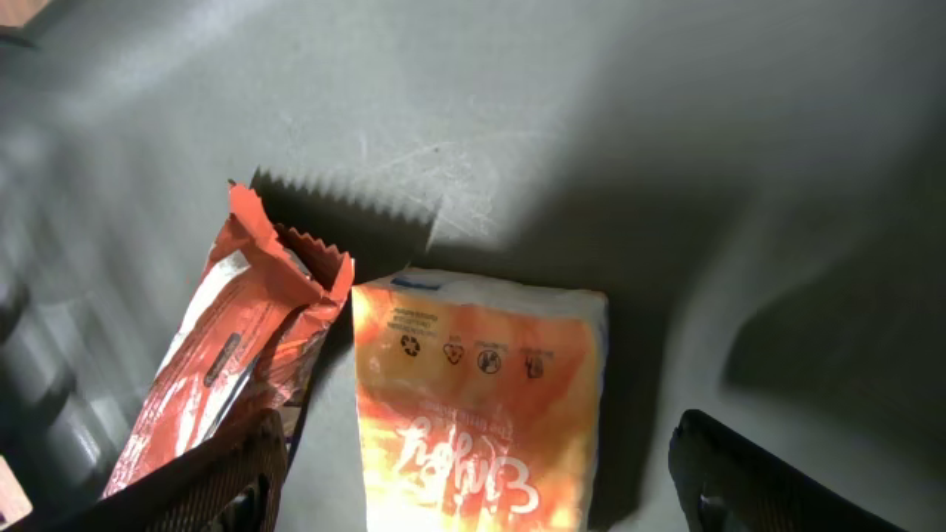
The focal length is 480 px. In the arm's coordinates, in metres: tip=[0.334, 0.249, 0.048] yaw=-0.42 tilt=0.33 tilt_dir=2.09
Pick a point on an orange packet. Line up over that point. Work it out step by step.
Orange packet: at (481, 348)
Going straight down, the gripper lands at: (473, 433)
Offset right in the image ≈ 0.001 m
Offset up in the image ≈ 0.018 m
Image right, in the arm's axes = (cos(yaw), sin(yaw)) = (cos(-0.42), sin(-0.42)) = (0.913, -0.408)
Image up, in the arm's axes = (-sin(yaw), cos(yaw)) = (0.408, 0.913)
Move = offset right * image right + offset up * image up = 0.001 * (0.913, -0.408) + 0.018 * (0.408, 0.913) = (0.008, 0.016) m
Goal = tip + move = (0.334, 0.249) + (0.008, 0.016) = (0.342, 0.265) m
Distance to move = sqrt(0.008^2 + 0.016^2) = 0.018 m
Lined up before the move (within 0.02 m)? 0.018 < 0.02, so yes
